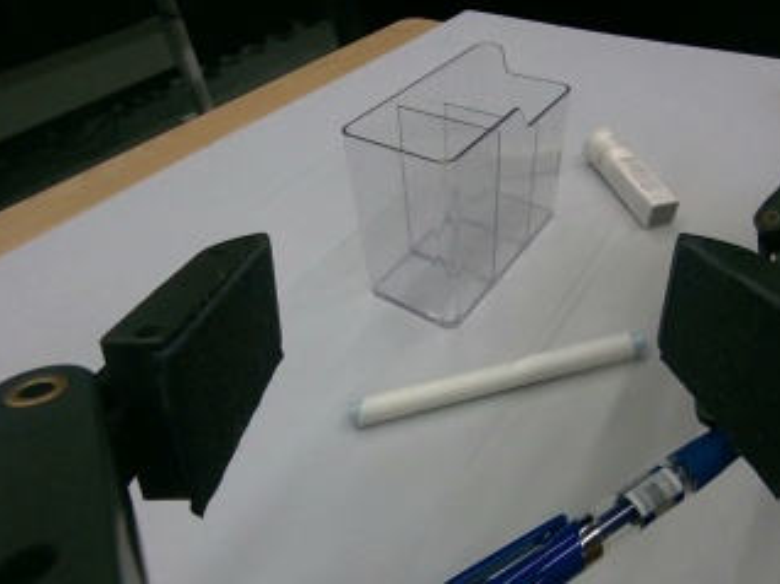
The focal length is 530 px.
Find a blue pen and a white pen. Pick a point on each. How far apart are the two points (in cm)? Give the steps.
Blue pen: at (550, 553), depth: about 13.7 cm
White pen: at (393, 406), depth: about 24.5 cm
Difference in the image plane: about 5.1 cm
Depth difference = 24.5 - 13.7 = 10.8 cm
Distance = sqrt(difference in the image plane^2 + depth difference^2) = sqrt(5.1^2 + 10.8^2) = 11.9 cm
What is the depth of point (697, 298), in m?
0.094
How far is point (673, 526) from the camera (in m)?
0.210
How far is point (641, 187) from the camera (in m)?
0.339
